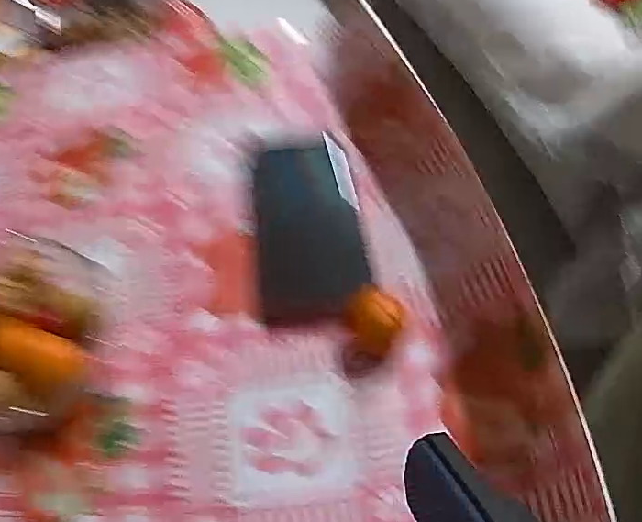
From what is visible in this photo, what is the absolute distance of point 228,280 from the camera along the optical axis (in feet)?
1.19

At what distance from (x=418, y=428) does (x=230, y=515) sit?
4.47 inches

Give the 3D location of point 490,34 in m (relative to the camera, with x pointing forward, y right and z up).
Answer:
(0.947, 0.327, 0.402)

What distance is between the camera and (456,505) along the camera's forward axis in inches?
3.67

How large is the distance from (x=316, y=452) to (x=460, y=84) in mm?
1013

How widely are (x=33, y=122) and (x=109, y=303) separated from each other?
0.22 m

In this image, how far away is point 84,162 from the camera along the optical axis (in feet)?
1.38

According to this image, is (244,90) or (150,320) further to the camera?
(244,90)

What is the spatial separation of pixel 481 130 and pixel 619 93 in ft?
1.30

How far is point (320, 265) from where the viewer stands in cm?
36.2

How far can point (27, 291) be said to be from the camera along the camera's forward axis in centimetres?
29.4

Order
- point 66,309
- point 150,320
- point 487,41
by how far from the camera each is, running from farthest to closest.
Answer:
point 487,41
point 150,320
point 66,309

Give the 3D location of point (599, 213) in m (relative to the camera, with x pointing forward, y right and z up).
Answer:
(0.744, 0.406, 0.067)

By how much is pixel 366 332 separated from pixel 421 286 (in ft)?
0.21

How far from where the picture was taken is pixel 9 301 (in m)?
0.29

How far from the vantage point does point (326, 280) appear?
35.5 cm

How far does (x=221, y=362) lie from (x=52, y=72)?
0.37m

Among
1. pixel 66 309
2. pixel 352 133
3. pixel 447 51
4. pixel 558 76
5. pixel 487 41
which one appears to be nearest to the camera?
pixel 66 309

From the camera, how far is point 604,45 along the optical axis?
30.22 inches

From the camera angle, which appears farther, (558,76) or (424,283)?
(558,76)

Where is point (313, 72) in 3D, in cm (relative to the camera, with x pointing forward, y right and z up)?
(51.0, -0.2, 17.4)

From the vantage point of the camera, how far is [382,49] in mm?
476

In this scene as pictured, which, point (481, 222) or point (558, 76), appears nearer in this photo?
point (481, 222)
